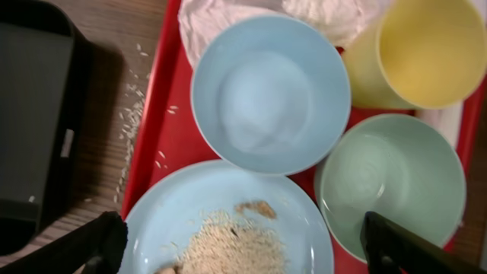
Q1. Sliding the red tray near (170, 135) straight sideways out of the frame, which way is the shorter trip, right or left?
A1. left

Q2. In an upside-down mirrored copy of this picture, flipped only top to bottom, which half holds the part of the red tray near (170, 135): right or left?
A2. left

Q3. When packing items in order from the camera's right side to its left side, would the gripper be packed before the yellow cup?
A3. no

